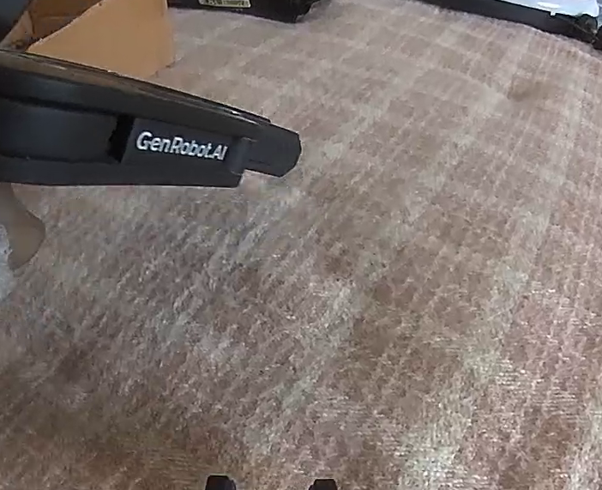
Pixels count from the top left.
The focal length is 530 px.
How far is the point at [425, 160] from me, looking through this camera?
9.5 inches
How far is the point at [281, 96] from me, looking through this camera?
11.2 inches
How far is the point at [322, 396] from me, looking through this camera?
6.1 inches
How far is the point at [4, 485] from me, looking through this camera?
5.2 inches
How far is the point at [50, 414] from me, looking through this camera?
5.9 inches
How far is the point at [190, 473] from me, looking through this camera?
5.4 inches
